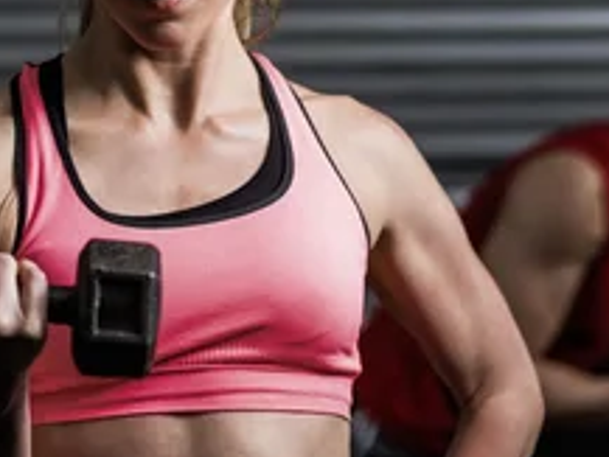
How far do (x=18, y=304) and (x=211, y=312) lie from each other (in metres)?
0.29

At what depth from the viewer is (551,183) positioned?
275 cm

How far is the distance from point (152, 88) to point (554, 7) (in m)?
2.52

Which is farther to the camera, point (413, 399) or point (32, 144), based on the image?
point (413, 399)

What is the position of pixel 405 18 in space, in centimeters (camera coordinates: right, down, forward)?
(21, -44, 395)

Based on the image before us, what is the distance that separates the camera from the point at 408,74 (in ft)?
13.0

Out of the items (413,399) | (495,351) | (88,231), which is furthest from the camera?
(413,399)

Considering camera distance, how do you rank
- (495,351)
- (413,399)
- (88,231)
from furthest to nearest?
(413,399) > (495,351) > (88,231)

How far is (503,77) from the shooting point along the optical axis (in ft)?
13.1

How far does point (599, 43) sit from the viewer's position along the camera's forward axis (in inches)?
157

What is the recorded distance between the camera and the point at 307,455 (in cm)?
156

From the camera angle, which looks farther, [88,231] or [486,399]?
[486,399]

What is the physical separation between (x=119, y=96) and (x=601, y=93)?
8.38 feet

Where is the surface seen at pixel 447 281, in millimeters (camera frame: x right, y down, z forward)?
(126, 47, 1695)

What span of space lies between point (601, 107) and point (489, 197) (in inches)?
48.8

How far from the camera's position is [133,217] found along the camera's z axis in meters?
1.48

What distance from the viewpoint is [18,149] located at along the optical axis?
150 cm

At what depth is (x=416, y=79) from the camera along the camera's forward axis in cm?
397

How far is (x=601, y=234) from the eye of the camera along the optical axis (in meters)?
2.77

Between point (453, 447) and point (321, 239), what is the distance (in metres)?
0.29

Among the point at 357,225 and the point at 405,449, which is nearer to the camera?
the point at 357,225

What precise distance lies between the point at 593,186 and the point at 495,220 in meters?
0.15

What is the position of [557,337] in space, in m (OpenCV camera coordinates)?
(0.38, 0.16, 2.90)
